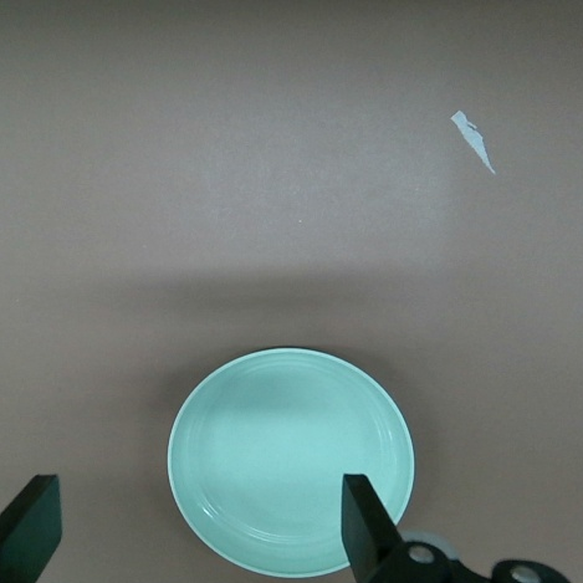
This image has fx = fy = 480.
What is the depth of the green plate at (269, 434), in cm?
40.6
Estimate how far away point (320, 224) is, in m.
0.381
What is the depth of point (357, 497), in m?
0.133
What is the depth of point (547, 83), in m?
0.350
